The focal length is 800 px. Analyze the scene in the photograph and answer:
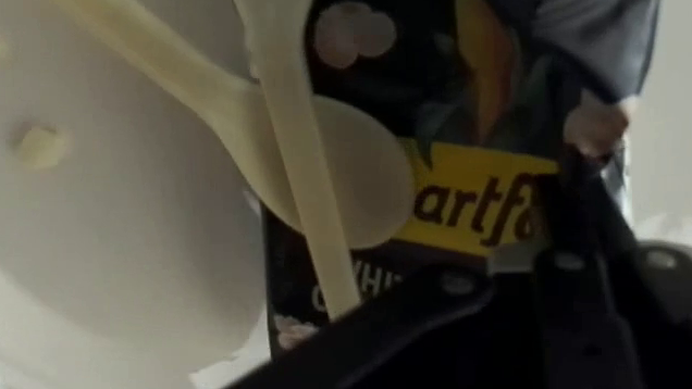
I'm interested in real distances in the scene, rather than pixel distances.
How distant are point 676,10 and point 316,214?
0.13m

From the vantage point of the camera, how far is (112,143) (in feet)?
0.80

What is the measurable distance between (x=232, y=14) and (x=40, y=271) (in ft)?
0.38

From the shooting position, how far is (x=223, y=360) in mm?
293

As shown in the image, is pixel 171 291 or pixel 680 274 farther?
pixel 171 291

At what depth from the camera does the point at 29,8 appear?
21.7 cm

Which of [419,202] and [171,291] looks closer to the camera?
[419,202]

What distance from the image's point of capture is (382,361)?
4.09 inches

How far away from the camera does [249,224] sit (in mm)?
263

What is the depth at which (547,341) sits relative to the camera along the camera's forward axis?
9.9cm

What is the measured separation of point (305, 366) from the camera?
10.4cm

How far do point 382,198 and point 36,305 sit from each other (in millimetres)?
157

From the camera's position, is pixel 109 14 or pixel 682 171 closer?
pixel 109 14

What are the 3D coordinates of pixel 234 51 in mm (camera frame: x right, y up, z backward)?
(-30, 39, -218)

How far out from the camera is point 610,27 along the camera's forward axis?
5.21 inches

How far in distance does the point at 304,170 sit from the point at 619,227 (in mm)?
67

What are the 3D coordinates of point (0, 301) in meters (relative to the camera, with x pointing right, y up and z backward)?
(-0.110, -0.034, -0.273)

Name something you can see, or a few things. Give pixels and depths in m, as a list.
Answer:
- black packet [478, 64]: 0.153 m
